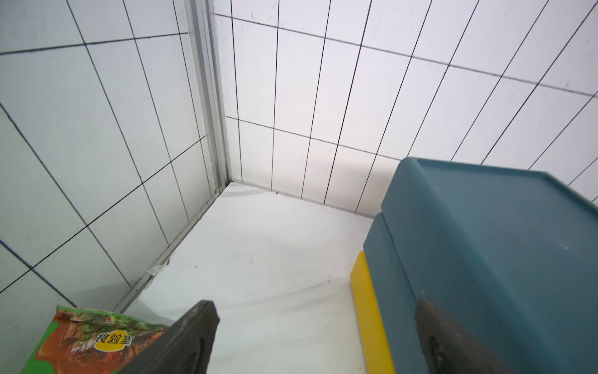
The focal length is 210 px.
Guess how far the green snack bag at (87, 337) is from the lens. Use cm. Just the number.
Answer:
21.2
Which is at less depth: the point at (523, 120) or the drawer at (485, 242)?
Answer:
drawer at (485, 242)
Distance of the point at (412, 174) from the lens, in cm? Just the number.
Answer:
19.7
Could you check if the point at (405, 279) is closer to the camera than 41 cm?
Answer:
Yes
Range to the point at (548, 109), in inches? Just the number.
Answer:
12.8
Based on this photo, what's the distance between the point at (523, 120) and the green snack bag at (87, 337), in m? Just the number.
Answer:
0.638
